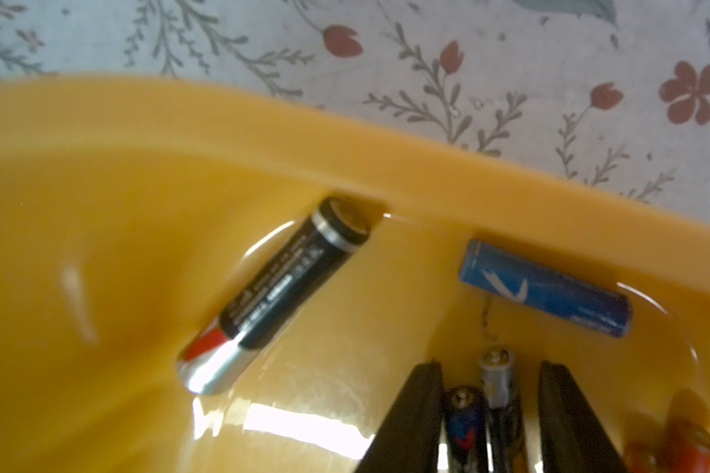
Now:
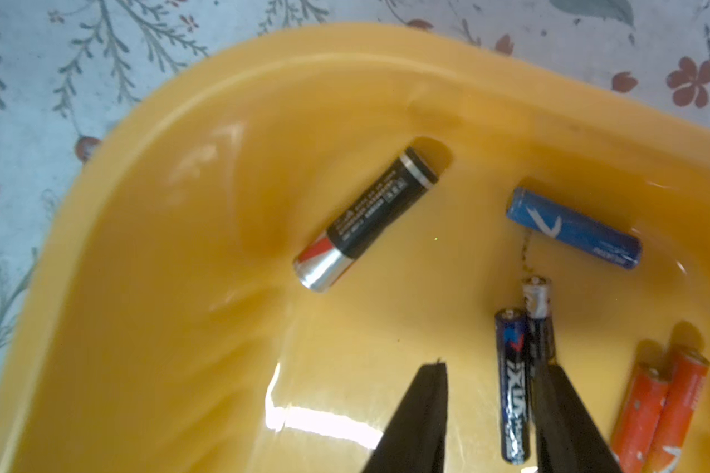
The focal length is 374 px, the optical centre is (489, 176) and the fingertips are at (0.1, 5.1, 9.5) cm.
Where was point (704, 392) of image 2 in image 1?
out of view
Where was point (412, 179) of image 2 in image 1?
[328, 246]
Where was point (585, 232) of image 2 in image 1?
[559, 297]
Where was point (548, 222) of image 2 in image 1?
[511, 286]
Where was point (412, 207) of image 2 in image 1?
[333, 276]
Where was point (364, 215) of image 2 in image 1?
[266, 296]
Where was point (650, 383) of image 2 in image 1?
out of view
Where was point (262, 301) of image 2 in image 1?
[143, 405]
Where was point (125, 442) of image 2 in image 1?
out of view
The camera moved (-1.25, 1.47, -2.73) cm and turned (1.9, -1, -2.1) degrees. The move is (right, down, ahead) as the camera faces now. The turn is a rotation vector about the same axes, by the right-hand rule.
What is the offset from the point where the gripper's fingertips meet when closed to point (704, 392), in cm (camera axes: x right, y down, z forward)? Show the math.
Match in image 1: out of view, so can't triangulate
Depth ≈ 12.5 cm
Right of the camera ≈ 7.2 cm
Down from the camera ≈ 6.8 cm
Offset = (right, down, depth) - fingertips = (7.2, 6.8, 12.5) - (0.1, 5.1, 9.5) = (7.1, 1.7, 3.0) cm
Between the fingers? no
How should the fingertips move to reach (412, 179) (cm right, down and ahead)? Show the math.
Match in image 1: (328, 246)
Lens distortion: small
Without the rotation = (328, 246) rotated by (-1.9, 1, 2.1) degrees = (332, 253)
Shift in x = 332 - 412 = -80 px
Pixels from centre = 332 - 489 = -157 px
Depth = (focal length * move right - pixels from centre * move ahead) / shift = (374 * (-1.25) - (-157) * (-2.73)) / (-80) = (-467.5 - 428.61) / (-80) = -896.11 / (-80) = 11.2 cm
Right of the camera = (x - centre x) * depth / focal length = (412 - 489) * 11.2 / 374 = -2.3 cm
Down from the camera = (y - centre y) * depth / focal length = (179 - 176) * 11.2 / 374 = 0.1 cm
Offset = (right, down, depth) - fingertips = (-2.3, 0.1, 11.2) - (0.1, 5.1, 9.5) = (-2.4, -5.0, 1.7) cm
Between the fingers? no
